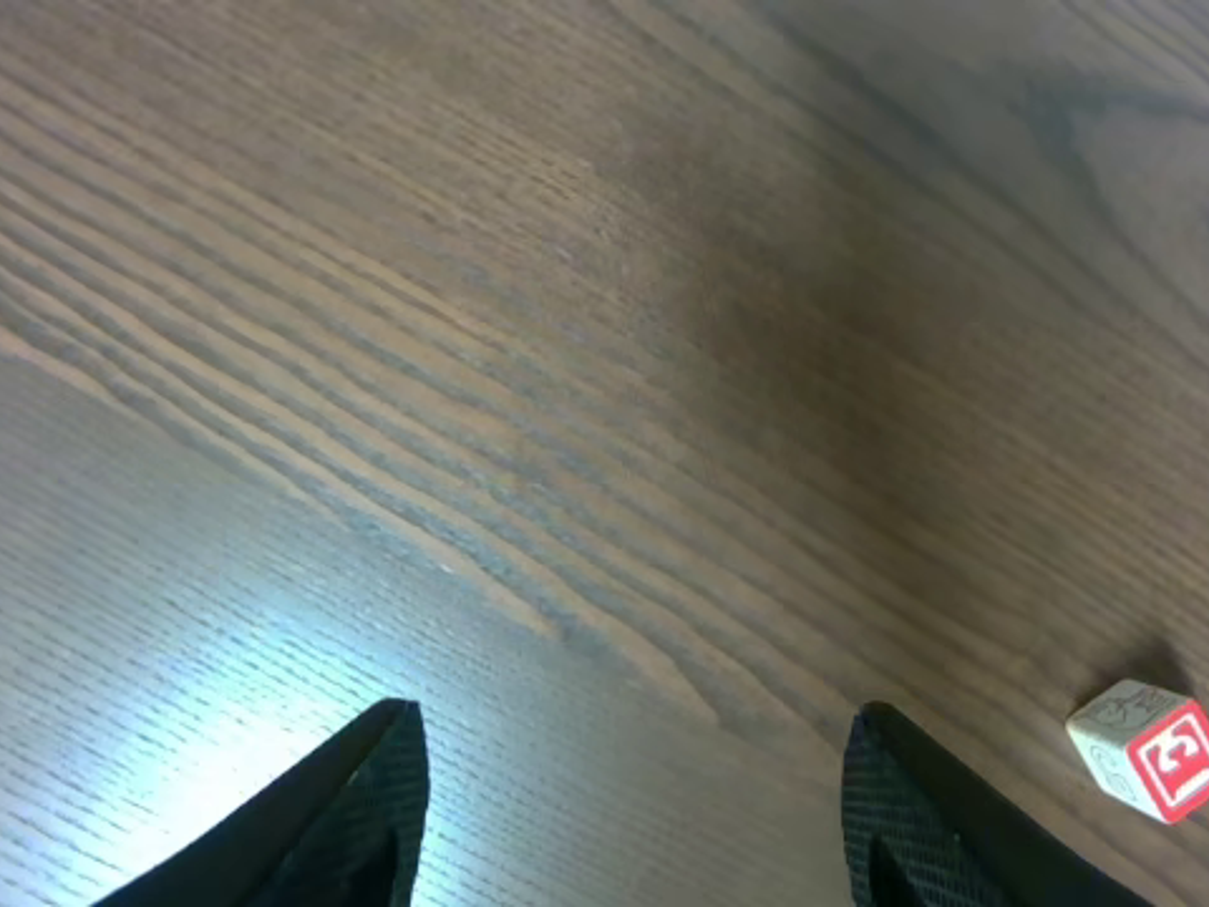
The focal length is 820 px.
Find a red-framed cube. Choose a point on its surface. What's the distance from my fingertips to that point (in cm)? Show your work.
Where the fingertips would meet: at (621, 744), depth ≈ 9.5 cm
Red-framed cube: at (1149, 752), depth ≈ 25.7 cm
Ahead = object depth - fingertip depth = 25.7 - 9.5 = 16.2 cm
Right of the fingertips ≈ 16.6 cm
Down from the fingertips ≈ 6.1 cm
Straight-line distance = √(ahead² + right² + down²) = √(16.2² + 16.6² + 6.1²) = 24.0 cm
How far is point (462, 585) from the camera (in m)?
0.265
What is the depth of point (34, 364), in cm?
25.2
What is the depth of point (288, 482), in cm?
26.0
